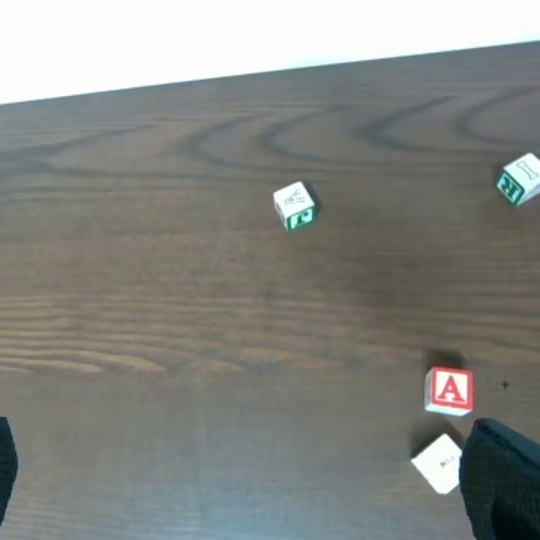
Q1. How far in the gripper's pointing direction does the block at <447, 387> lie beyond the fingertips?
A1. 22 cm

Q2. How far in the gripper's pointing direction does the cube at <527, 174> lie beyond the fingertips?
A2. 35 cm

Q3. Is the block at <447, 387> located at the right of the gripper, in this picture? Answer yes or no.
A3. yes

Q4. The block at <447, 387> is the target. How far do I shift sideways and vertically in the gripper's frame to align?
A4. right: 16 cm, then down: 17 cm

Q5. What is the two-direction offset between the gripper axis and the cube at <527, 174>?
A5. right: 26 cm, then down: 4 cm

